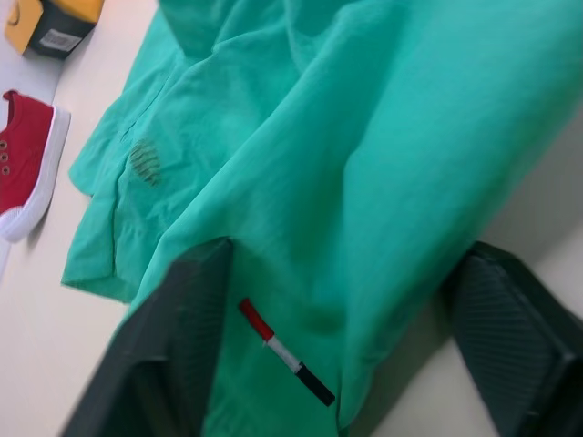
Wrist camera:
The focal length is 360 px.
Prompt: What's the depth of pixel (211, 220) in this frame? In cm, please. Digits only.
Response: 9.9

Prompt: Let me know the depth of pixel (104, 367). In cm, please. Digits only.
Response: 6.3

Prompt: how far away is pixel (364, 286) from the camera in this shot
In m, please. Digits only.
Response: 0.079

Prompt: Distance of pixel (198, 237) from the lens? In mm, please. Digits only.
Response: 100

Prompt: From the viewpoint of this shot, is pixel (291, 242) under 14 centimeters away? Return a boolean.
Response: true

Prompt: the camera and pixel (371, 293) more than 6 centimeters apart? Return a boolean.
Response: true

